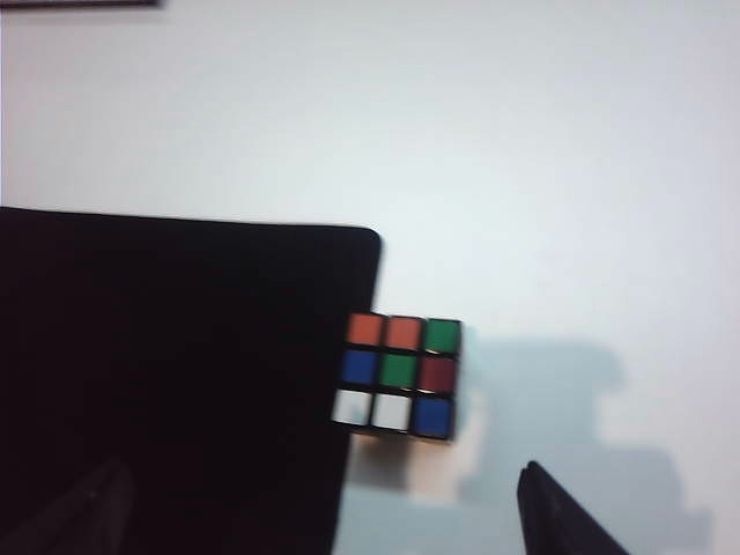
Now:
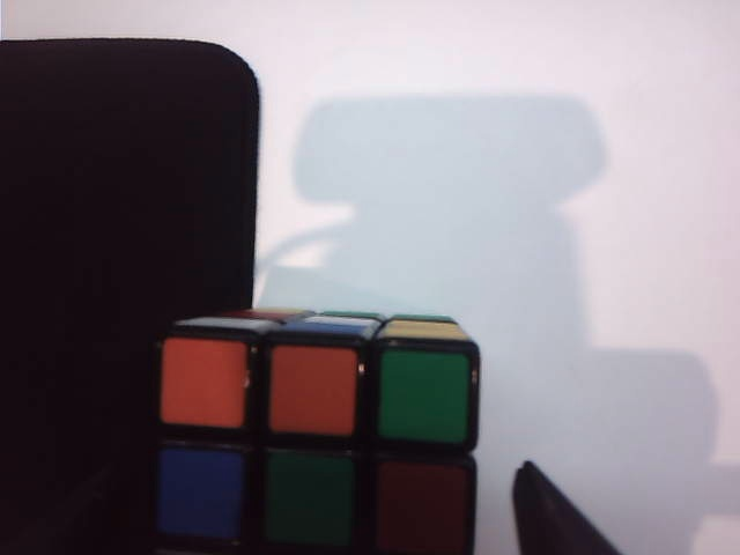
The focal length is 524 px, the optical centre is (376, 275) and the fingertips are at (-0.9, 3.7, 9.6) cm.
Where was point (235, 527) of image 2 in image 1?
[370, 379]
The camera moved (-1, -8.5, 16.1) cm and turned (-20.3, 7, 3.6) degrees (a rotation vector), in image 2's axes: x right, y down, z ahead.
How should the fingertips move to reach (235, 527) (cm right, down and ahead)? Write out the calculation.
In image 1: (370, 379)
Lens distortion: small
With the camera's turn undone = (370, 379) rotated by (20.3, -7, -3.6) degrees = (306, 194)
Shift in y = 194 - 527 = -333 px
Pixels from centre = 194 - 275 = -81 px
Depth = (focal length * move down - pixels from centre * move ahead) / shift = (524 * (-8.5) - (-81) * 16.1) / (-333) = (-4454 - (-1304.1)) / (-333) = -3149.9 / (-333) = 9.5 cm
Right of the camera = (x - centre x) * depth / focal length = (235 - 376) * 9.5 / 524 = -2.6 cm
Down from the camera = (y - centre y) * depth / focal length = (527 - 275) * 9.5 / 524 = 4.6 cm
Offset = (right, down, depth) - fingertips = (-2.6, 4.6, 9.5) - (-0.9, 3.7, 9.6) = (-1.7, 0.9, -0.1) cm
Is that point where the fingertips would close? yes
